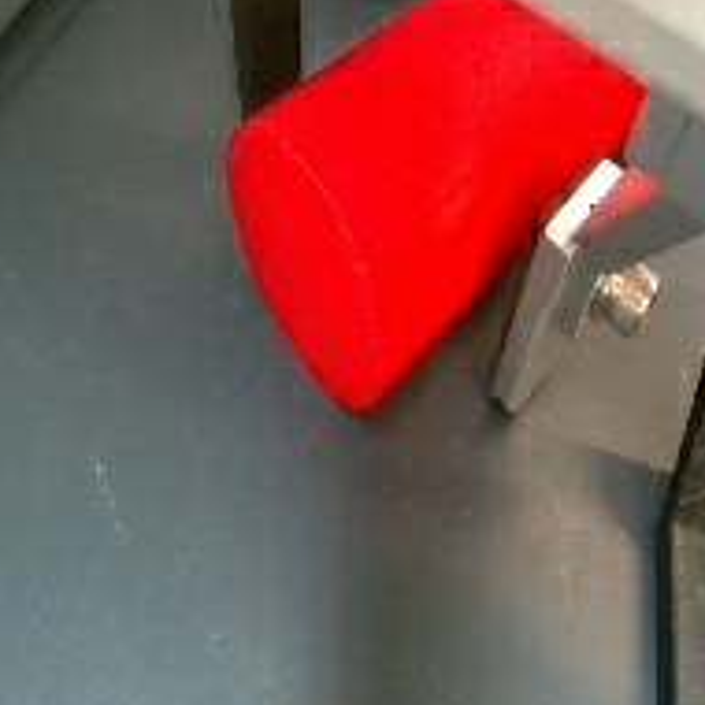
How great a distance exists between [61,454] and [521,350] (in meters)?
0.101

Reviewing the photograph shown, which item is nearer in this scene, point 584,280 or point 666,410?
point 584,280

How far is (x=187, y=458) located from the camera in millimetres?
128

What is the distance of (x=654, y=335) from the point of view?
0.147 metres

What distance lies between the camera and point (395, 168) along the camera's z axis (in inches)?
4.08

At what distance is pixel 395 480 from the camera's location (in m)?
0.127

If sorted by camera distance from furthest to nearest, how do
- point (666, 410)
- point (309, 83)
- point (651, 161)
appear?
point (666, 410) → point (309, 83) → point (651, 161)

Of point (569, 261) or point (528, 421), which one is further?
point (528, 421)

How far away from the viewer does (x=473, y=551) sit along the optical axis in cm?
12.1

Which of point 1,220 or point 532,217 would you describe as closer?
point 532,217

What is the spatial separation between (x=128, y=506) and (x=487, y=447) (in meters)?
0.079

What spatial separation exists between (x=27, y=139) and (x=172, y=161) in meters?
0.046

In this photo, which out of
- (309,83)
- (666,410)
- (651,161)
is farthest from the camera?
(666,410)

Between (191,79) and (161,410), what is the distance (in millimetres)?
93

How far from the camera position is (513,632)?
114mm

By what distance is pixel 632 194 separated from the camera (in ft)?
0.312

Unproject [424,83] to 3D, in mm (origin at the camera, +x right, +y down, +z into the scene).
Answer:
(14, -39, 112)

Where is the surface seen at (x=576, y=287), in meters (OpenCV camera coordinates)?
(0.041, -0.009, 0.108)

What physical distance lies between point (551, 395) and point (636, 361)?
0.024m

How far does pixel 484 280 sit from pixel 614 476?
45mm

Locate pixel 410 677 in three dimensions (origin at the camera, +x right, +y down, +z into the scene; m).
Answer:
(0.011, 0.046, 0.110)

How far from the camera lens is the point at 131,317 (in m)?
0.144

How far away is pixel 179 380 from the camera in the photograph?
137mm
